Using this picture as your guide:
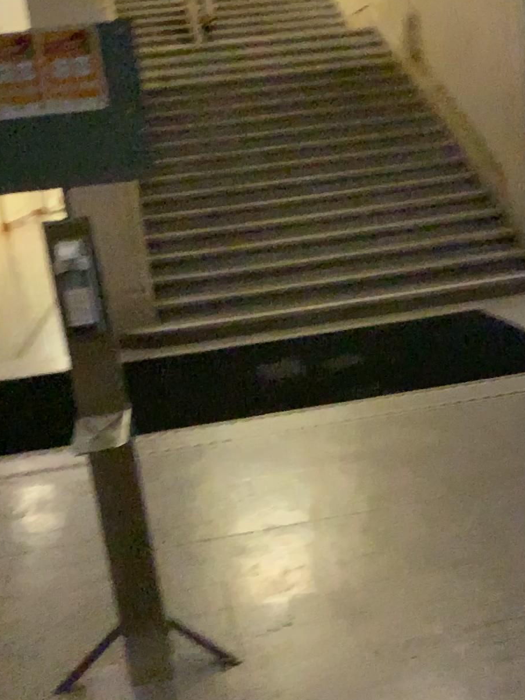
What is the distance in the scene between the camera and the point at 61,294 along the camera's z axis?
2.39m

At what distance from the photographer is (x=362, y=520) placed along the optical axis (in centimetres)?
353

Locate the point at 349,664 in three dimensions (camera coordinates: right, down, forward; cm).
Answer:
(25, 90, 259)

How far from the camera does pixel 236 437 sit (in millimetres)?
4686

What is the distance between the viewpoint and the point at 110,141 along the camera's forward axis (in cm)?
252

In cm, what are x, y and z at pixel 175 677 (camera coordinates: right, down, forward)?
(-25, 94, 261)

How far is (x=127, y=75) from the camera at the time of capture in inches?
99.8

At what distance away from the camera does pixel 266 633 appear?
281 centimetres

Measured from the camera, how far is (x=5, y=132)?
2.52 metres

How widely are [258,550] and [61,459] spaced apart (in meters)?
1.68

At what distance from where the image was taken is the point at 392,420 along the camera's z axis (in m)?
4.69

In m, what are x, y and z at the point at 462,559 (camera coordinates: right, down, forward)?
(0.69, 0.72, 3.11)

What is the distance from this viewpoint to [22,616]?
10.3ft
